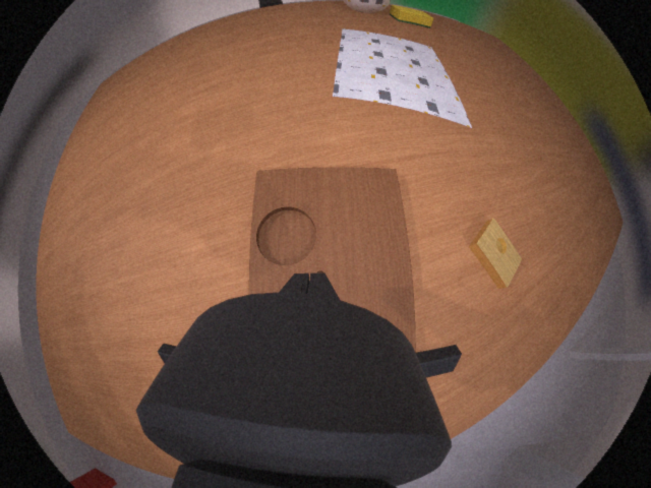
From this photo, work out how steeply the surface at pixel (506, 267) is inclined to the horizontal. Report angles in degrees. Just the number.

0

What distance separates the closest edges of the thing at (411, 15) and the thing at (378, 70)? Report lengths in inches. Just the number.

7

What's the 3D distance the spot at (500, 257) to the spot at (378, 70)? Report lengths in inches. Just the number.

13

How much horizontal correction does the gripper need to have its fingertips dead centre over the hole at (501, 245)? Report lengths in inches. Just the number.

8

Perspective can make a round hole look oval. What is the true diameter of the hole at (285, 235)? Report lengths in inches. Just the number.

2

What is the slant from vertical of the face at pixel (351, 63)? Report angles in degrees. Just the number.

90

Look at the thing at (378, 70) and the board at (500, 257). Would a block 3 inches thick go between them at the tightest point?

yep

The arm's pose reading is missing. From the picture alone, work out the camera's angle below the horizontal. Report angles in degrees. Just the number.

75

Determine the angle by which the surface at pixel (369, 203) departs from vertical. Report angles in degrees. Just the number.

90

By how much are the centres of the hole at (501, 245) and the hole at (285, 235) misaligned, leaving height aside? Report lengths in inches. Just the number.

9

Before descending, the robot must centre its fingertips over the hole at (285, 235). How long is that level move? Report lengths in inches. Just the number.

2

